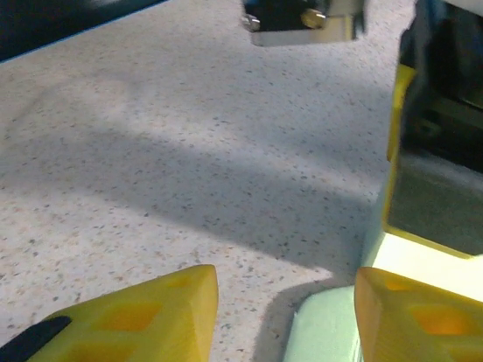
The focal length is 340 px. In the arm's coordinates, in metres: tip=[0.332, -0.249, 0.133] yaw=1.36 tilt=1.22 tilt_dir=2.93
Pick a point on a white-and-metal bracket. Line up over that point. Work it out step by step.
White-and-metal bracket: at (306, 16)
Going straight down, the gripper lands: below the image
Error right in the image ~ 0.007 m
Error up in the image ~ 0.061 m
Image right, in the arm's axes = (cos(yaw), sin(yaw)) = (cos(1.36), sin(1.36)) = (0.209, 0.978)
Image up, in the arm's axes = (-sin(yaw), cos(yaw)) = (-0.978, 0.209)
Move = error right * image right + error up * image up = 0.007 * (0.209, 0.978) + 0.061 * (-0.978, 0.209) = (-0.058, 0.020) m
New position = tip + move = (0.332, -0.249) + (-0.058, 0.020) = (0.274, -0.229) m
Length of the move = sqrt((-0.058)**2 + 0.020**2) = 0.061 m
Already lined up (within 0.02 m)? 0.061 >= 0.02, so no
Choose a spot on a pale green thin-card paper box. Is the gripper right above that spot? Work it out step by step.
Pale green thin-card paper box: at (322, 337)
Going straight down, the gripper lands: below the image
Error right in the image ~ 0.020 m
Error up in the image ~ 0.020 m
Image right, in the arm's axes = (cos(yaw), sin(yaw)) = (cos(1.36), sin(1.36)) = (0.209, 0.978)
Image up, in the arm's axes = (-sin(yaw), cos(yaw)) = (-0.978, 0.209)
Move = error right * image right + error up * image up = 0.020 * (0.209, 0.978) + 0.020 * (-0.978, 0.209) = (-0.015, 0.024) m
New position = tip + move = (0.332, -0.249) + (-0.015, 0.024) = (0.317, -0.225) m
Length of the move = sqrt((-0.015)**2 + 0.024**2) = 0.028 m
Lined up (within 0.02 m)? 0.028 >= 0.02, so no
